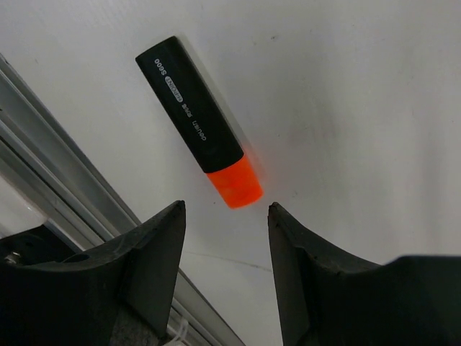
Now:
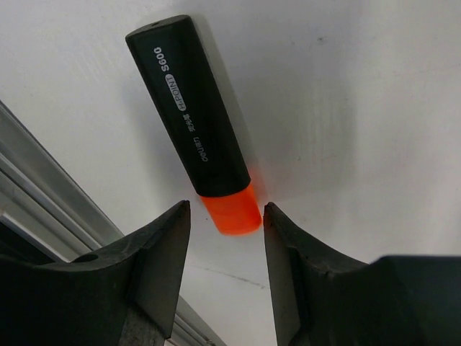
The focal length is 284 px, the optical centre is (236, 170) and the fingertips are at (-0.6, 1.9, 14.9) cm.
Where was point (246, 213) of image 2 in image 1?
[246, 183]
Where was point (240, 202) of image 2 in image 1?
[239, 172]
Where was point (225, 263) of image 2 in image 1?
[235, 248]
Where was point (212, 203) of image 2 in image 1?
[216, 178]
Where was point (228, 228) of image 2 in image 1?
[235, 199]
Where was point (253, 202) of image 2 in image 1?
[249, 173]
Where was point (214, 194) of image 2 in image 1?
[216, 168]
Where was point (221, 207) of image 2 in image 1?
[224, 180]
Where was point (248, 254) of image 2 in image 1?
[257, 234]
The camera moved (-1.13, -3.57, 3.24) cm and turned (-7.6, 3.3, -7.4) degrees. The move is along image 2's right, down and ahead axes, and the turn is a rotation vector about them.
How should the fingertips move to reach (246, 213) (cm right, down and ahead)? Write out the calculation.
Same point in image 1: (246, 183)
Lens distortion: small
Without the rotation = (246, 183) rotated by (7.6, -3.3, 7.4) degrees = (230, 145)
Parallax in y = 145 - 213 = -68 px
Pixels from centre = 145 - 170 = -25 px
Depth = (focal length × move down - pixels from centre × move ahead) / parallax = (284 × (-3.57) - (-25) × 3.24) / (-68) = (-1013.88 - (-81)) / (-68) = -932.88 / (-68) = 13.7 cm
Right of the camera = (x - centre x) × depth / focal length = (246 - 236) × 13.7 / 284 = 0.5 cm
Down from the camera = (y - centre y) × depth / focal length = (213 - 170) × 13.7 / 284 = 2.1 cm
From the fingertips = (right, down, depth) - fingertips = (0.5, 2.1, 13.7) - (-0.6, 1.9, 14.9) = (1.1, 0.2, -1.2) cm
Would closing now pinch that exact spot? yes
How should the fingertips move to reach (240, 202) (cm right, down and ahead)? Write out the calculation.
Same point in image 1: (239, 172)
Lens distortion: small
Without the rotation = (239, 172) rotated by (7.6, -3.3, 7.4) degrees = (225, 134)
Parallax in y = 134 - 202 = -68 px
Pixels from centre = 134 - 170 = -36 px
Depth = (focal length × move down - pixels from centre × move ahead) / parallax = (284 × (-3.57) - (-36) × 3.24) / (-68) = (-1013.88 - (-116.64)) / (-68) = -897.24 / (-68) = 13.2 cm
Right of the camera = (x - centre x) × depth / focal length = (240 - 236) × 13.2 / 284 = 0.2 cm
Down from the camera = (y - centre y) × depth / focal length = (202 - 170) × 13.2 / 284 = 1.5 cm
From the fingertips = (right, down, depth) - fingertips = (0.2, 1.5, 13.2) - (-0.6, 1.9, 14.9) = (0.8, -0.4, -1.7) cm
Would closing now pinch that exact spot? maybe
